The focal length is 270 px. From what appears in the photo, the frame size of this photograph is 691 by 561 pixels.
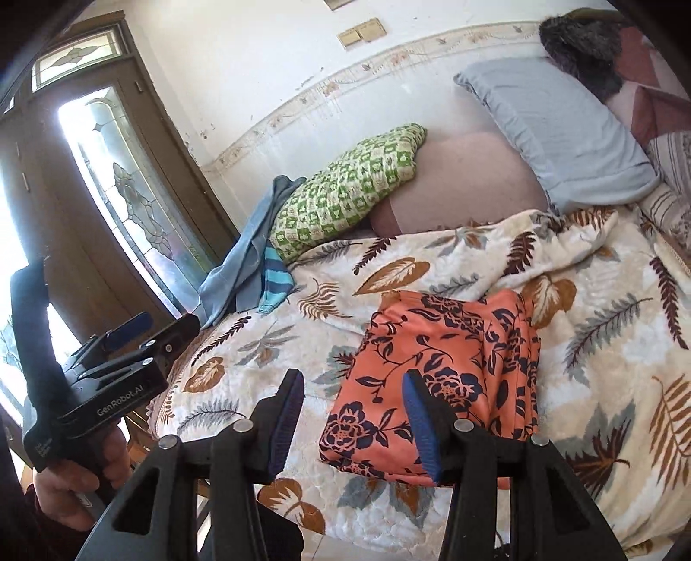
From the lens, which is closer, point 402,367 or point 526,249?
point 402,367

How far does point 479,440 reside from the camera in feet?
0.218

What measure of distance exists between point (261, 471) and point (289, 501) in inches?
11.37

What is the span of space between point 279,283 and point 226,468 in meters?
0.691

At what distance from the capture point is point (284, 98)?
761 millimetres

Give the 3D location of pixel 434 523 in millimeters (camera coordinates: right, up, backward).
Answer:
(83, -217, -182)

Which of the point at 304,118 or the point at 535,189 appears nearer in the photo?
the point at 535,189

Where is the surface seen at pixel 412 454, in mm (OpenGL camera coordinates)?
(55, -134, -201)

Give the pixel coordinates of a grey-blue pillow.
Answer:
(557, 125)

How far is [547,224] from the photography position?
1.345 feet

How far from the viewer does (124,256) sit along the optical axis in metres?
0.780

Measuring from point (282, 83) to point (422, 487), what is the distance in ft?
3.870

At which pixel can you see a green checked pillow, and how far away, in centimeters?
(346,194), 66.6 centimeters

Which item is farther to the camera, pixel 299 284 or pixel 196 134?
pixel 196 134

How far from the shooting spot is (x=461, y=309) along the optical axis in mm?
364

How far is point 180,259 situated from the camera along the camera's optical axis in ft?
3.322

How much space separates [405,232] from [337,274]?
0.739ft

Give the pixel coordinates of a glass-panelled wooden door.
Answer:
(130,173)

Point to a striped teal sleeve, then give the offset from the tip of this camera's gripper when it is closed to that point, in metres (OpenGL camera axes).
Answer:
(276, 282), offset (-0.207, 0.090, -0.595)

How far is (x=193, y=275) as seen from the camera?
3.515ft

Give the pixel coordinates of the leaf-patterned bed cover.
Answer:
(605, 345)

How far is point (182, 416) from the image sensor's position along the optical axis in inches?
18.07
